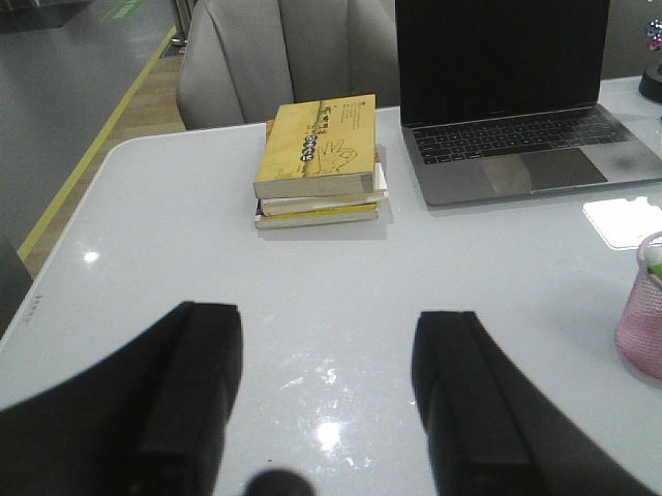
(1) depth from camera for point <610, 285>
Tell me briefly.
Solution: Somewhere near 504 millimetres.
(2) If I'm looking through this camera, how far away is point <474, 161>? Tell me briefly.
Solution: Close to 689 millimetres.
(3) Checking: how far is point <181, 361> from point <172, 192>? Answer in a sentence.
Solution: The distance is about 673 millimetres.
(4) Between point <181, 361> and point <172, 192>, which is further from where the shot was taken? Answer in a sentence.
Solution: It's point <172, 192>.
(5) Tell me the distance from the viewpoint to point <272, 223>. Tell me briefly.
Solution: 630 millimetres or so.
